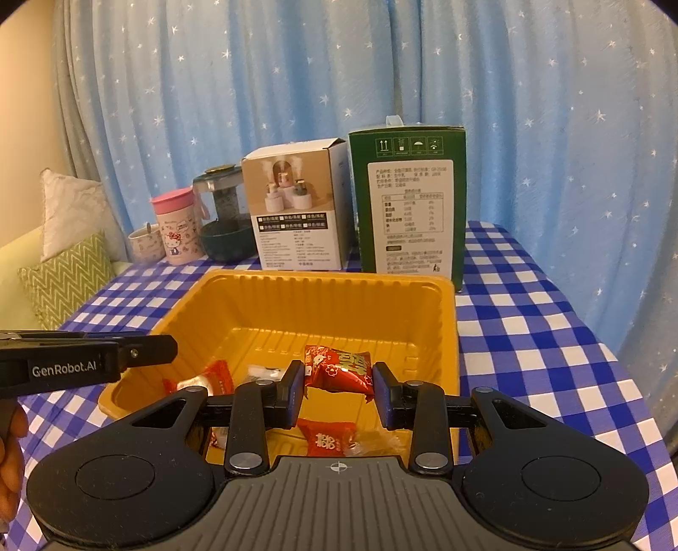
Is the gap between the camera and the red packet at (x=329, y=437) smaller than 0.28 m? Answer yes or no. Answer: Yes.
Give me the depth of the spot at pixel (x=422, y=424). Answer: ~0.07 m.
how far away is the yellow tray at (x=326, y=278) from the camera in this shot Answer: ~0.31 m.
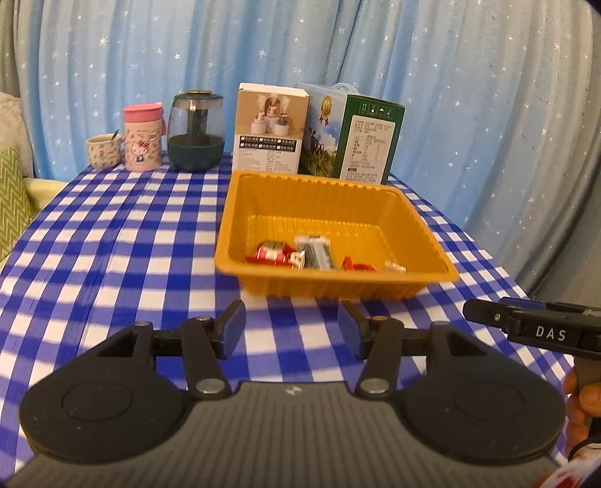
Is the gap between the camera and the spot at pixel (x=104, y=243) smaller than 0.22 m? Answer yes or no. Answer: No.
Give me the depth of the white box at (x=269, y=130). Answer: ~0.51 m.
how far away is the dark green jar at (x=195, y=137) from the camera in this shot Answer: ~0.52 m.
